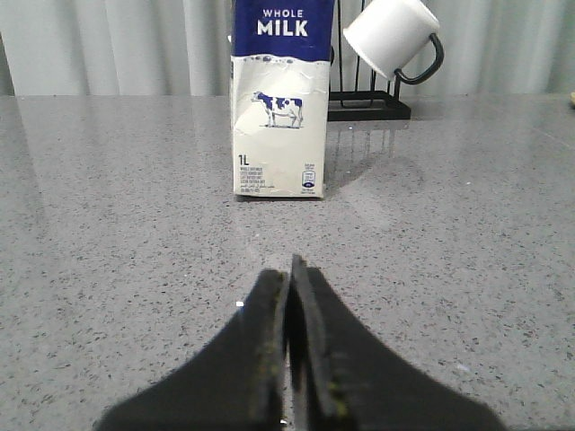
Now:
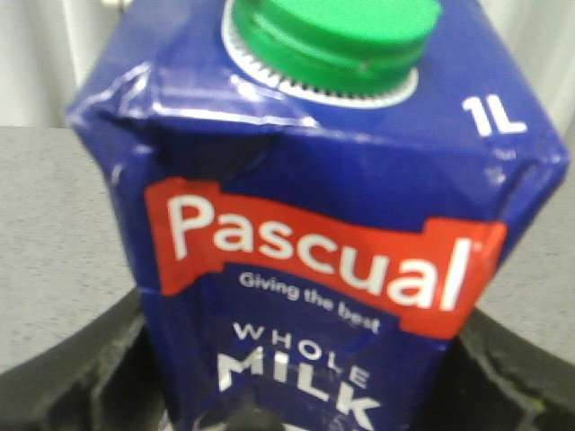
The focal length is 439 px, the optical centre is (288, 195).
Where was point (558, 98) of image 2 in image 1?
[539, 49]
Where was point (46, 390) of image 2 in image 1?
out of view
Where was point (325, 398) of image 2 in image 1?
out of view
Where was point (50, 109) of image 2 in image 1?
[169, 84]
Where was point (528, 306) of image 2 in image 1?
[523, 141]
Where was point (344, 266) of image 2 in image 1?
out of view
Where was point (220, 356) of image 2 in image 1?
out of view
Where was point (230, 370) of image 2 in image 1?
out of view
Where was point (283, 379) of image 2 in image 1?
out of view
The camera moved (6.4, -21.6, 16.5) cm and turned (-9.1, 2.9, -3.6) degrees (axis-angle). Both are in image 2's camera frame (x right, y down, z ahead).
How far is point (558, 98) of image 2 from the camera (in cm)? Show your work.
Match in image 1: (539, 49)
Lens distortion: small
Without the rotation = (539, 49) rotated by (9.1, -2.9, 3.6) degrees = (536, -11)
Parallax in y = -11 − 98 = -109 px
Pixels from centre = -11 − 195 = -206 px
Depth = (focal length × move down − pixels from centre × move ahead) ÷ parallax = (439 × (-21.6) − (-206) × 16.5) ÷ (-109) = (-9482.4 − (-3399)) ÷ (-109) = -6083.4 ÷ (-109) = 55.8 cm
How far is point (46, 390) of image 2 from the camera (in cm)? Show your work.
Match in image 1: out of view, so can't triangulate
Depth by eye ≈ 6.3 cm
